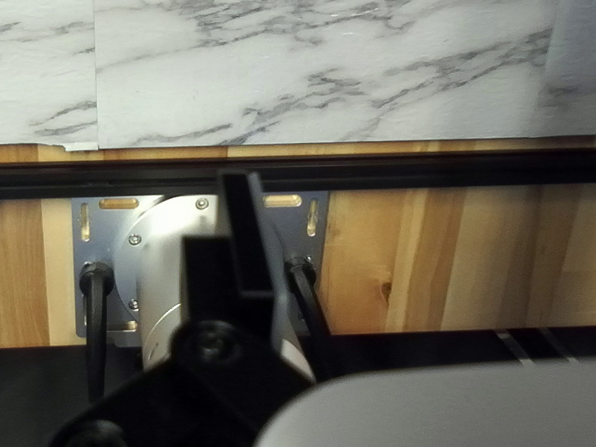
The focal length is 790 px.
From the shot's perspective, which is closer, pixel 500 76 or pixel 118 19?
pixel 118 19

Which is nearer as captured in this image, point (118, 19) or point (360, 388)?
point (360, 388)

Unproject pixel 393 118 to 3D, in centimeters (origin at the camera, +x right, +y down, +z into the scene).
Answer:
(6.4, -7.4, 56.6)

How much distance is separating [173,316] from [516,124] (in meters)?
0.289

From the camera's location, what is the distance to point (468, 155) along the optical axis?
1.945ft

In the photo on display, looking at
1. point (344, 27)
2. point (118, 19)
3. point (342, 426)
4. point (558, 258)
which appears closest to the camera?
point (342, 426)

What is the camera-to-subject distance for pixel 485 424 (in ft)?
0.261

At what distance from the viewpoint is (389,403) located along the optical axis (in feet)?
0.264

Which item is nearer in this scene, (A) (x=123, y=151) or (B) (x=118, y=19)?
(B) (x=118, y=19)

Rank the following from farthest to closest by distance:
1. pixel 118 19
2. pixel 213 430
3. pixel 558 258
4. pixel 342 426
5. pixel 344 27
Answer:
pixel 558 258, pixel 344 27, pixel 118 19, pixel 213 430, pixel 342 426

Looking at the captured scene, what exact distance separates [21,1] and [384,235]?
315mm

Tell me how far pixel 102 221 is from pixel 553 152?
12.89 inches

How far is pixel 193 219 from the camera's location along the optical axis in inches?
21.08

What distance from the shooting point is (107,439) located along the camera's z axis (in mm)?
94

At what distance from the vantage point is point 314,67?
535 millimetres

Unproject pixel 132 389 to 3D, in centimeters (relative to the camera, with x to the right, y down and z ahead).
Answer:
(-2.2, 2.2, 10.4)

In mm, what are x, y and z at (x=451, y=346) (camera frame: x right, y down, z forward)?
(124, 102, 700)

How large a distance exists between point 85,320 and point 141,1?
0.233m

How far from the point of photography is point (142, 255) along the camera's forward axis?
563 millimetres

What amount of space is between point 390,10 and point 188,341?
17.97 inches

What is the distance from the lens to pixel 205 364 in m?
0.103

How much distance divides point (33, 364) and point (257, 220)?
976 millimetres

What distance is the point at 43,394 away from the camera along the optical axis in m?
0.973
